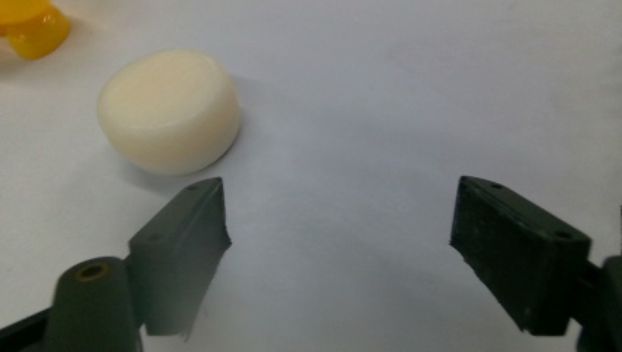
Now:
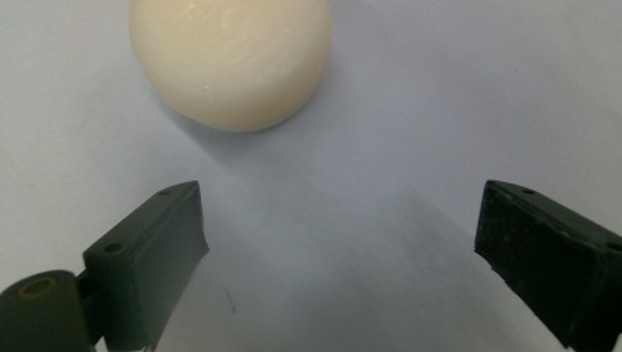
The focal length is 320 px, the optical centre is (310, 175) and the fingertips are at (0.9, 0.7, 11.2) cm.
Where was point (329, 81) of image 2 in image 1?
[246, 129]
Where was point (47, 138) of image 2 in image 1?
[26, 230]
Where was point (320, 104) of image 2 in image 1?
[243, 144]
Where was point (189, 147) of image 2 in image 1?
[151, 198]
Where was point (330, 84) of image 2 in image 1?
[248, 130]
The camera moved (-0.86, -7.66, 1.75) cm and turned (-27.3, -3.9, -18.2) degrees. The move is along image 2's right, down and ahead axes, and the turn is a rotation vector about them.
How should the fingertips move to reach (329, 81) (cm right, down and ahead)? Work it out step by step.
Match in image 1: (246, 129)
Lens distortion: small
With the camera's turn undone = (246, 129) rotated by (27.3, 3.9, 18.2) degrees = (306, -69)
Parallax in y = -69 - 81 = -150 px
Pixels from centre = -69 - 175 = -244 px
Depth = (focal length * move down - pixels from centre * move ahead) / parallax = (320 * (-7.66) - (-244) * 1.75) / (-150) = (-2451.2 - (-427)) / (-150) = -2024.2 / (-150) = 13.5 cm
Right of the camera = (x - centre x) * depth / focal length = (329 - 310) * 13.5 / 320 = 0.8 cm
Down from the camera = (y - centre y) * depth / focal length = (81 - 175) * 13.5 / 320 = -4.0 cm
Offset = (right, down, depth) - fingertips = (0.8, -4.0, 13.5) - (0.9, 0.7, 11.2) = (-0.1, -4.7, 2.3) cm
If I closed now, would that point be between the fingertips? no
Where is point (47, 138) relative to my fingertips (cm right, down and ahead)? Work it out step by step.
Match in image 1: (26, 230)
Lens distortion: small
With the camera's turn undone = (26, 230) rotated by (27.3, 3.9, 18.2) degrees = (59, -17)
Parallax in y = -17 - 138 = -155 px
Pixels from centre = -17 - 175 = -192 px
Depth = (focal length * move down - pixels from centre * move ahead) / parallax = (320 * (-7.66) - (-192) * 1.75) / (-155) = (-2451.2 - (-336)) / (-155) = -2115.2 / (-155) = 13.6 cm
Right of the camera = (x - centre x) * depth / focal length = (47 - 310) * 13.6 / 320 = -11.2 cm
Down from the camera = (y - centre y) * depth / focal length = (138 - 175) * 13.6 / 320 = -1.6 cm
Offset = (right, down, depth) - fingertips = (-11.2, -1.6, 13.6) - (0.9, 0.7, 11.2) = (-12.1, -2.3, 2.4) cm
If I closed now, would that point be between the fingertips? no
